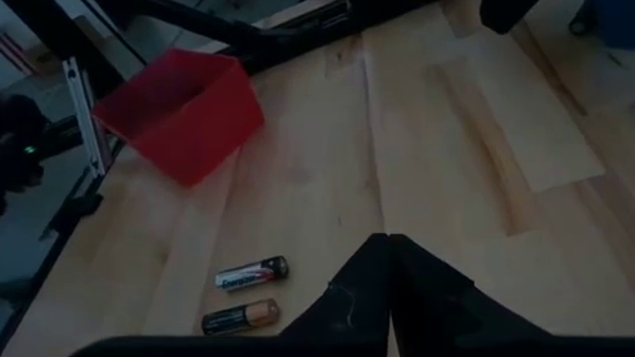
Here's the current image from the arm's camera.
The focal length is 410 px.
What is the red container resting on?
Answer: A wooden tabletop
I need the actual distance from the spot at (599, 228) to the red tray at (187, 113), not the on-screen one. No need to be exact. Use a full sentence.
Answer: The vector from the spot at (599, 228) to the red tray at (187, 113) has a length of 13 inches.
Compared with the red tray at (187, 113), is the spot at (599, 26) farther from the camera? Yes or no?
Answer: no
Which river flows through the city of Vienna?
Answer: The Danube flows through Vienna.
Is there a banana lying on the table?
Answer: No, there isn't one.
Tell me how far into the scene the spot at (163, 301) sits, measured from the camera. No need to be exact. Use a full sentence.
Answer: The distance from the camera to the spot at (163, 301) is 12 inches.
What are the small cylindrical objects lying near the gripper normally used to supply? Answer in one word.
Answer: Power
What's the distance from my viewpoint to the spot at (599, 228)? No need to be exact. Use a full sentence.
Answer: From the lens, the spot at (599, 228) is about 8 inches away.
